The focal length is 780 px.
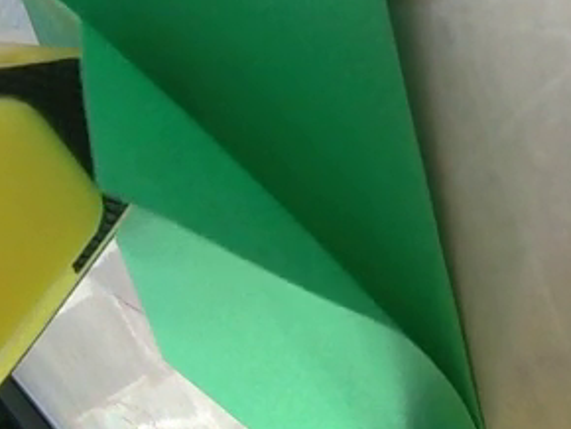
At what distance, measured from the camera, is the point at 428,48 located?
60mm

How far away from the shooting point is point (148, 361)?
18.3 centimetres

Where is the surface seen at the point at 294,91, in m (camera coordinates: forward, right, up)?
(0.075, 0.001, 0.012)

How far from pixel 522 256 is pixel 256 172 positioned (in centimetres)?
3.6

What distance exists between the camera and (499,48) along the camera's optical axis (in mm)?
54

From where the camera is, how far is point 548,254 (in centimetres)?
6.0

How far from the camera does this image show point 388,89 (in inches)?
2.53

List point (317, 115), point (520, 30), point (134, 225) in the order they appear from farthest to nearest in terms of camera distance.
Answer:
point (134, 225) > point (317, 115) > point (520, 30)

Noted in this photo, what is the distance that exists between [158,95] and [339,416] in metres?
0.05

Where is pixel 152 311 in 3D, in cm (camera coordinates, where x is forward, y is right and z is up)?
(15.3, -2.5, -1.8)

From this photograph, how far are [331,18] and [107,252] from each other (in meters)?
0.11

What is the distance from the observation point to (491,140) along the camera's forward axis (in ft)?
0.19

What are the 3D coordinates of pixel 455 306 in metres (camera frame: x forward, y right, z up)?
(0.072, 0.016, -0.009)

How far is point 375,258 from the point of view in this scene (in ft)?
0.26

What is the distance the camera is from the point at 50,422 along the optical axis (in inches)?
16.31

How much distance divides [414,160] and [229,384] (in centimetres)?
8.0

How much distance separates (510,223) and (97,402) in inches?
9.00

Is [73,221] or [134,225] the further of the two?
[134,225]

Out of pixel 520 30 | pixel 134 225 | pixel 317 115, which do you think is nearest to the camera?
pixel 520 30

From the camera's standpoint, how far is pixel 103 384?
244 mm

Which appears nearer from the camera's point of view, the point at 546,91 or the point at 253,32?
the point at 546,91

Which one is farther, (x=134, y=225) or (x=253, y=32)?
(x=134, y=225)
